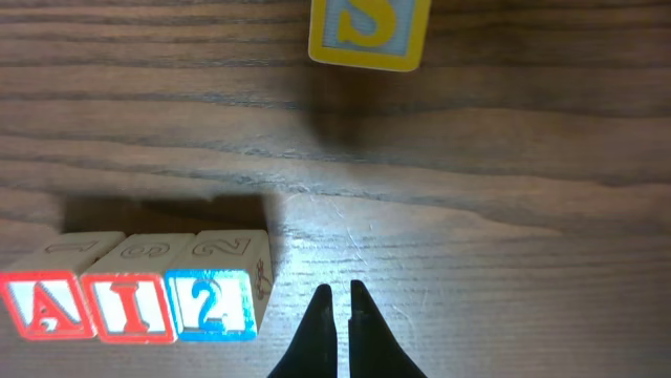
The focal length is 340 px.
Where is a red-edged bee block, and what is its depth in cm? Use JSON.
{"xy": [122, 281], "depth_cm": 11.6}
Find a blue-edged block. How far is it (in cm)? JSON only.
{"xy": [211, 299], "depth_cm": 11.6}
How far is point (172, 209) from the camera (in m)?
0.14
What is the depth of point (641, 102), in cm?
11.9
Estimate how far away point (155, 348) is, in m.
0.16
